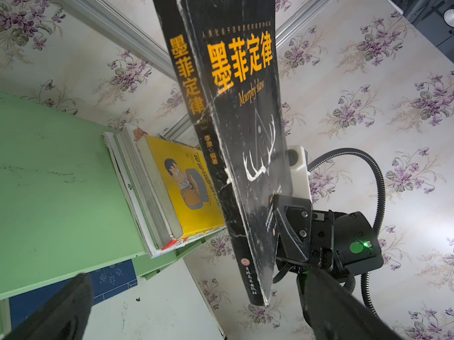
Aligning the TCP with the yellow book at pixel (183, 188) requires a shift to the left.
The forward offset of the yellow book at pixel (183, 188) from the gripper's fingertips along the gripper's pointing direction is 20.9 centimetres.
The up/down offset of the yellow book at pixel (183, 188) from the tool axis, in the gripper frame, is 9.7 centimetres down.
